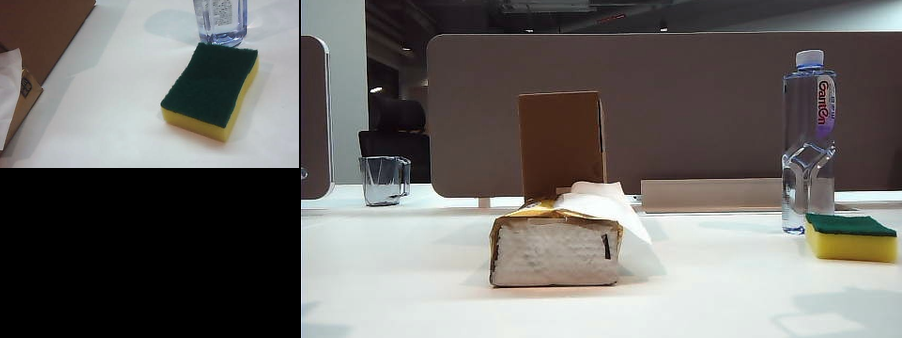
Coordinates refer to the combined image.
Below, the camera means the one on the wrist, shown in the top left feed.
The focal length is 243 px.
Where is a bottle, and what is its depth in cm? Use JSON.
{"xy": [219, 0], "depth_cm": 26.8}
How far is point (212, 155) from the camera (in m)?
0.227
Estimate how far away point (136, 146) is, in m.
0.256
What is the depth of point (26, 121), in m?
0.329
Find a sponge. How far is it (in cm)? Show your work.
Location: (211, 88)
Endpoints: (181, 73), (243, 100)
Size in pixels = √((243 - 181)² + (100 - 73)²) = 68 px
True size ≈ 7.0 cm
Distance from the camera = focal length × true size / size in pixels = 243 × 7.0 / 68 = 25.0 cm
